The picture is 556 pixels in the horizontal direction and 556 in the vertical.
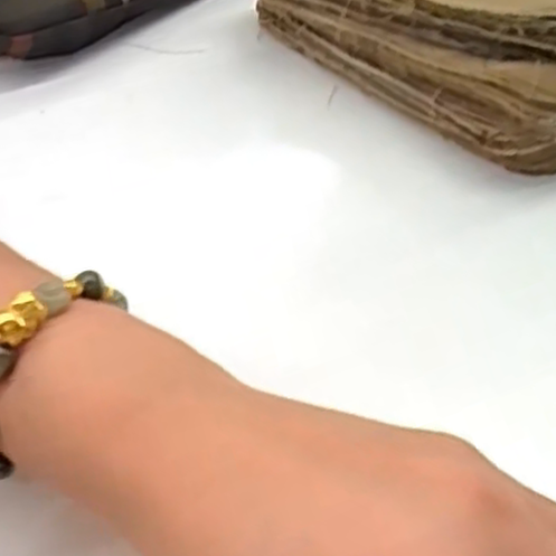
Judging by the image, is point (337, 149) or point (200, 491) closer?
point (200, 491)

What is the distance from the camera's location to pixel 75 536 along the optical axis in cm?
26.7

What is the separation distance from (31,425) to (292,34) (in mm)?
291

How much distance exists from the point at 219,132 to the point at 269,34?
0.245ft

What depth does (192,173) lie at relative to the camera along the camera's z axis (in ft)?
1.405

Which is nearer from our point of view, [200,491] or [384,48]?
[200,491]

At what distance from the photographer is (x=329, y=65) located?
1.428ft

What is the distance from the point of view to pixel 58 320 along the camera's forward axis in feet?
0.781

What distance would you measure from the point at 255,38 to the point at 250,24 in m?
0.018

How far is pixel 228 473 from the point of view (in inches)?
8.28

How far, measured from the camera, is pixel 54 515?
27.3 cm

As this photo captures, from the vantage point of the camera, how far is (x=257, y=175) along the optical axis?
0.430m

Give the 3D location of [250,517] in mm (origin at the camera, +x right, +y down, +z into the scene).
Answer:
(-7, 56, 202)

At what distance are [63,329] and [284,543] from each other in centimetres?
8.7

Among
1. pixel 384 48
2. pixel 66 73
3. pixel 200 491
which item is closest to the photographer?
pixel 200 491

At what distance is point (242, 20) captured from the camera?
48.3 centimetres

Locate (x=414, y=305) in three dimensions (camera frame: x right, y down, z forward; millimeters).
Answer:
(68, 13, 433)

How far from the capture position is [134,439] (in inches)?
8.42

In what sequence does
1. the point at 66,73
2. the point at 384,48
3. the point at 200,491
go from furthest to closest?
the point at 66,73, the point at 384,48, the point at 200,491

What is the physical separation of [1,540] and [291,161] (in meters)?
0.236

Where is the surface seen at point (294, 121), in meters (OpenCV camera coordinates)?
(0.009, -0.081, 0.428)

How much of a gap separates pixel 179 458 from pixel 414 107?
0.803 feet

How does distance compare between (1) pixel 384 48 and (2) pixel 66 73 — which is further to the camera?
(2) pixel 66 73
